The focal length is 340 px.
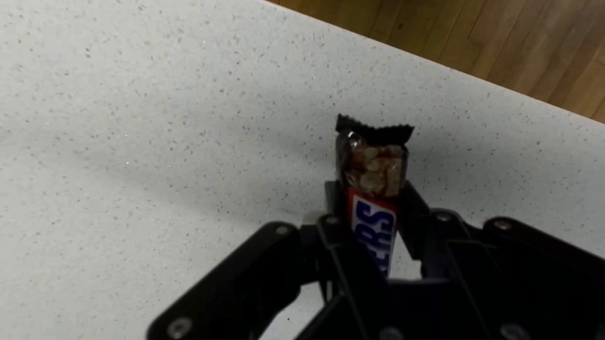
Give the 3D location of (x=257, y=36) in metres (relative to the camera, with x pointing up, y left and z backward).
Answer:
(0.096, 0.036, -0.255)

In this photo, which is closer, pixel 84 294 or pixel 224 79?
pixel 224 79

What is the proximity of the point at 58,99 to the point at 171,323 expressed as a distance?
0.266 meters

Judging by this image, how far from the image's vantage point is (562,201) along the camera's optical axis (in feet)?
1.029

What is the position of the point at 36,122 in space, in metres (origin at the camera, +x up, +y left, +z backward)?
(0.035, 0.217, -0.278)

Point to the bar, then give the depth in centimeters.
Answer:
(375, 165), 14.5 centimeters

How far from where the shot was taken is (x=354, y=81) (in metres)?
0.269

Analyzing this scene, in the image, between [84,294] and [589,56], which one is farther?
[589,56]

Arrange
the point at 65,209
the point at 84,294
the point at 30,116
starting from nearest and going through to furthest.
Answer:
the point at 30,116 → the point at 65,209 → the point at 84,294

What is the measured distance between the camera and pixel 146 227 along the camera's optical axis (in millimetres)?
317

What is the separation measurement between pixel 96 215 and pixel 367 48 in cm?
27.6

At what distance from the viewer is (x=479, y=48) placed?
1.150 metres

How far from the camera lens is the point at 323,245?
11.1 centimetres

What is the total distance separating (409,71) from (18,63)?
0.297 m

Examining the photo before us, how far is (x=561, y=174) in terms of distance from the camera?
303 mm

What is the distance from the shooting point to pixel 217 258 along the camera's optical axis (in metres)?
0.332

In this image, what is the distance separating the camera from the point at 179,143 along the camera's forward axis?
0.287 m

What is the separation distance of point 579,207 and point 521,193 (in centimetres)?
5.9
